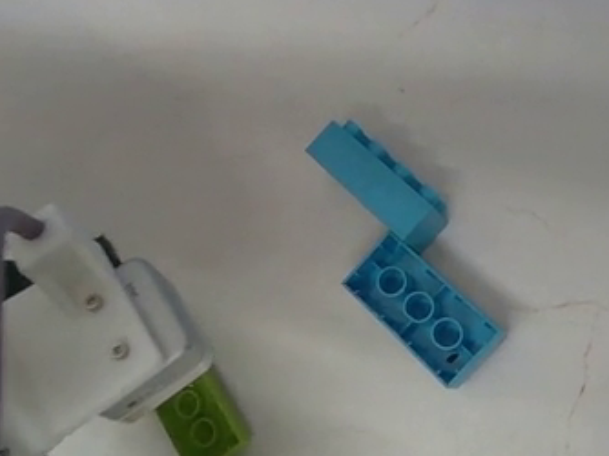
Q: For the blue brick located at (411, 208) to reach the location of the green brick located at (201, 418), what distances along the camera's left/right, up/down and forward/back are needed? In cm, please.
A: 9.2 cm left; 9.9 cm down; 4.2 cm forward.
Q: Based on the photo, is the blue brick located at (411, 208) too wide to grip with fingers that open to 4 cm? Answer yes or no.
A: No.
